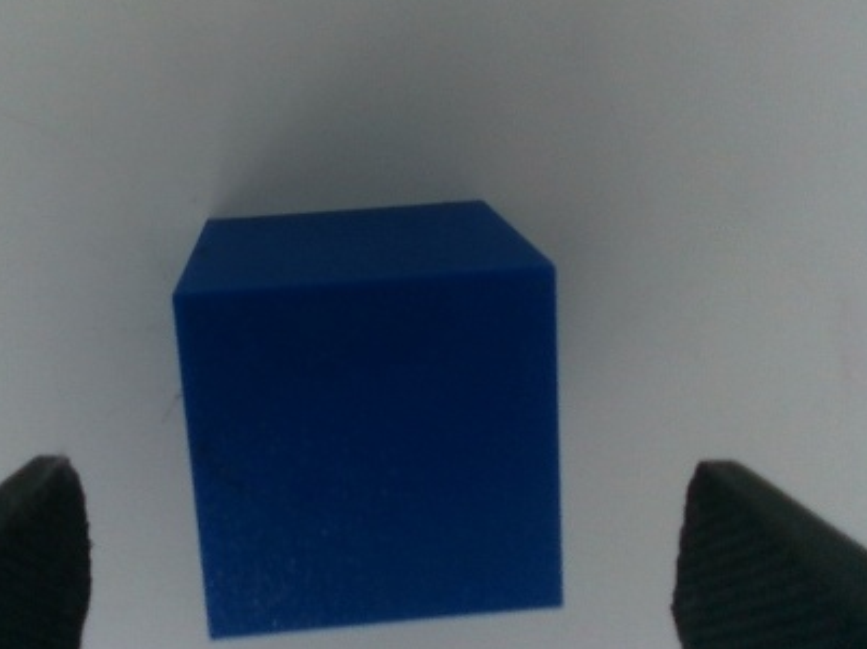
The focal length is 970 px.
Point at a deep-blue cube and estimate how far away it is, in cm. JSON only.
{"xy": [365, 315], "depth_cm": 12.7}
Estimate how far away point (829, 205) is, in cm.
17.4
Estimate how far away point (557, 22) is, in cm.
16.5
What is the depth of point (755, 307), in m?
0.18
